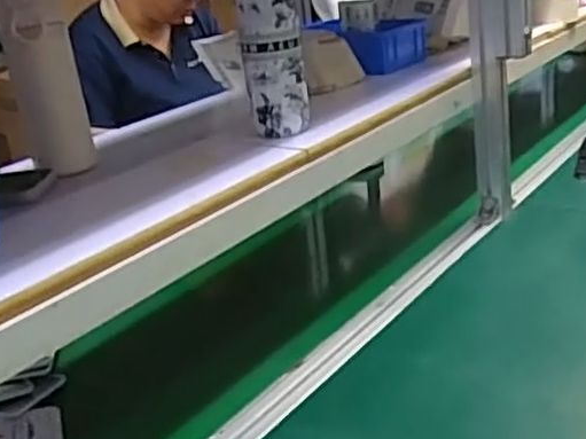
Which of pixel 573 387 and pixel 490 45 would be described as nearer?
pixel 573 387

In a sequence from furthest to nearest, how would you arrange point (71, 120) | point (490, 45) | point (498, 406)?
point (490, 45) > point (71, 120) > point (498, 406)

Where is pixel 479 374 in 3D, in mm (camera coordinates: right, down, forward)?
(186, 152, 741)

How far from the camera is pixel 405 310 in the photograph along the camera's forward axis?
0.88 metres

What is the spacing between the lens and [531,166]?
4.479ft

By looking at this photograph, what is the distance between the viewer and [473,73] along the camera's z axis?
3.509 feet

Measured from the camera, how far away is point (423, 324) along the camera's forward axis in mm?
833

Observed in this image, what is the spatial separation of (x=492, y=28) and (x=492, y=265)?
1.074ft

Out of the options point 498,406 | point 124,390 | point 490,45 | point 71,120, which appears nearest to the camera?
point 498,406

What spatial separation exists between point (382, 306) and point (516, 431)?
0.864 feet

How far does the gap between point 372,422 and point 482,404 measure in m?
0.11

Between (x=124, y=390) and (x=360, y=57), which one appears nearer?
(x=124, y=390)

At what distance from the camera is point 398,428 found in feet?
2.21

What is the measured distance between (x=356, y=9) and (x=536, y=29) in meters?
0.38

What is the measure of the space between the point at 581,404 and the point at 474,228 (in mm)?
433

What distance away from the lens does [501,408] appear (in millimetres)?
703

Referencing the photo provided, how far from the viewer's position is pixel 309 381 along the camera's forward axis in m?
0.78

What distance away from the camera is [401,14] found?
1.19 m

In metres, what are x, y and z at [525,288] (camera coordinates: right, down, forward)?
(0.284, 0.083, 0.907)

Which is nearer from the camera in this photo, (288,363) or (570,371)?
(570,371)

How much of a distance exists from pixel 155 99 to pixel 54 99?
855 millimetres

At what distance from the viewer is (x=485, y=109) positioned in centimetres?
108.3

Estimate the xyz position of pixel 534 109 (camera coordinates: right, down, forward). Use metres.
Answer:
(0.709, -0.321, 2.168)
